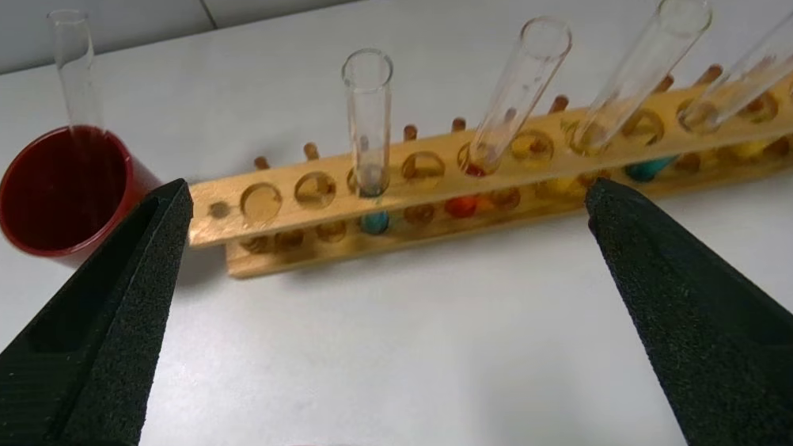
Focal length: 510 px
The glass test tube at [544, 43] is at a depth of 182 millimetres.
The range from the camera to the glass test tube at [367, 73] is 188 millimetres.
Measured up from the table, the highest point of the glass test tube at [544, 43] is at 184 millimetres.
